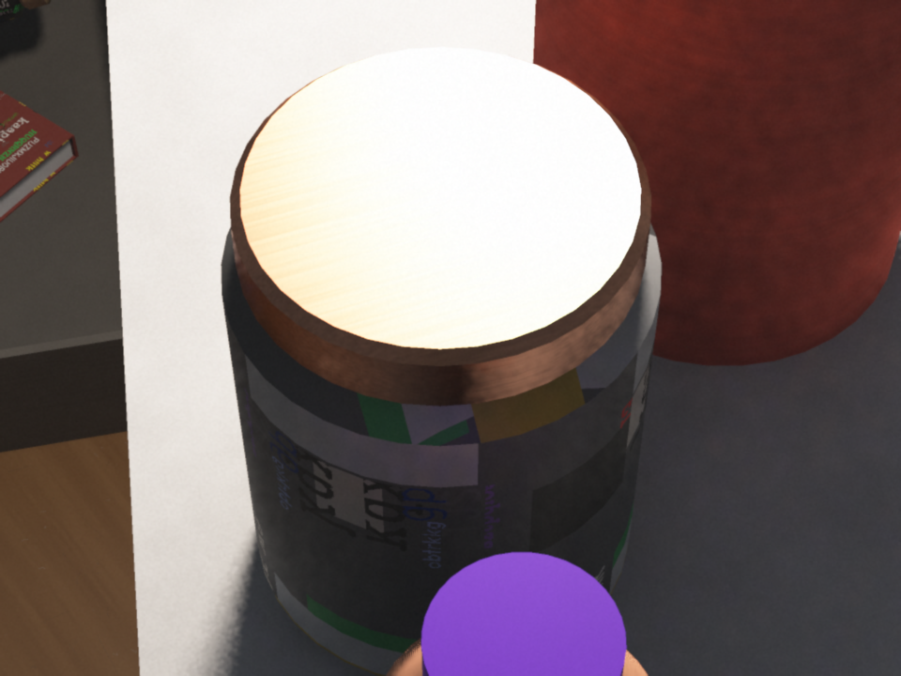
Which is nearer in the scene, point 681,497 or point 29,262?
point 681,497

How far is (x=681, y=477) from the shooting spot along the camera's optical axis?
0.443 m

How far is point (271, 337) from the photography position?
344mm

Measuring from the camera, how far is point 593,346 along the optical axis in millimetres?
341

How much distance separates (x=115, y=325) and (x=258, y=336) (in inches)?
28.87

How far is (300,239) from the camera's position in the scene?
1.117ft

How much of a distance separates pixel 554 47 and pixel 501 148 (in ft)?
0.241

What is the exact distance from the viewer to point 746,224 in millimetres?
423

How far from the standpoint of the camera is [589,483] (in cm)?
36.8

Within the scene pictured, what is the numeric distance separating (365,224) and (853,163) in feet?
0.397

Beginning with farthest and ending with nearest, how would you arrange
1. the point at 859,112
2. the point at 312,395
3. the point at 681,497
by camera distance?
the point at 681,497, the point at 859,112, the point at 312,395

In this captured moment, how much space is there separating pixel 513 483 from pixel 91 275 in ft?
2.516

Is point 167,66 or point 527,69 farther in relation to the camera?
point 167,66

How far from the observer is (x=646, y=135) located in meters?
0.410

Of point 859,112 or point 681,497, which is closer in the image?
point 859,112

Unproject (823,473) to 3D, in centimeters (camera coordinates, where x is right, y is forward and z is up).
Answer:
(8.1, 44.4, -2.9)

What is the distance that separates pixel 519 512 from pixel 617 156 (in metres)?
0.064

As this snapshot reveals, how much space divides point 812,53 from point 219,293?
0.157m

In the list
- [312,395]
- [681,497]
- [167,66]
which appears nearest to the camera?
[312,395]

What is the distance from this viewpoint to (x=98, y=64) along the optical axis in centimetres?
118.5

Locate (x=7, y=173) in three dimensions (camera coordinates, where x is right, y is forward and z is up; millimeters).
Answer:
(-240, 1110, 89)

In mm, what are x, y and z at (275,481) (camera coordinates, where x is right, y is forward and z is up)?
(-32, 374, -26)

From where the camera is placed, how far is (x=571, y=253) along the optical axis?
1.111ft
